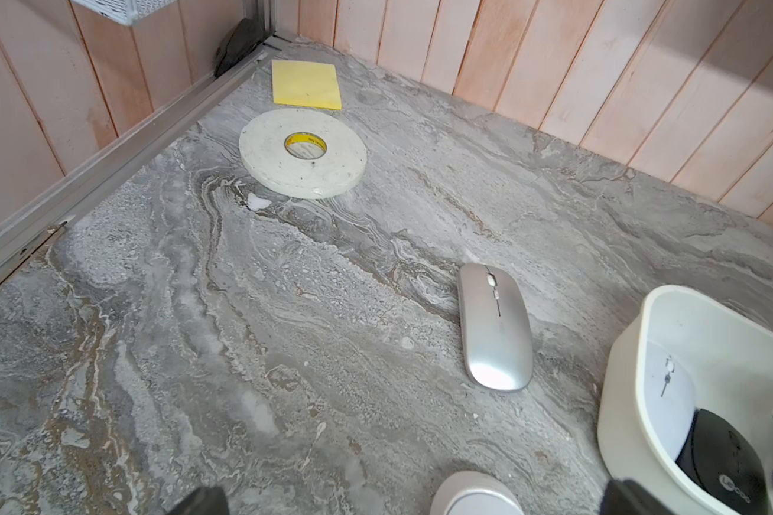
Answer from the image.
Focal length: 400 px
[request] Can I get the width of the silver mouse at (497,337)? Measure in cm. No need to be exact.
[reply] 5 cm
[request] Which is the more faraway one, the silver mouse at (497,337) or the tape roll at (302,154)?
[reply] the tape roll
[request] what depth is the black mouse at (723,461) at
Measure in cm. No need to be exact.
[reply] 27 cm
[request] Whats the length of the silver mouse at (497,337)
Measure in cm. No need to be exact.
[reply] 10 cm
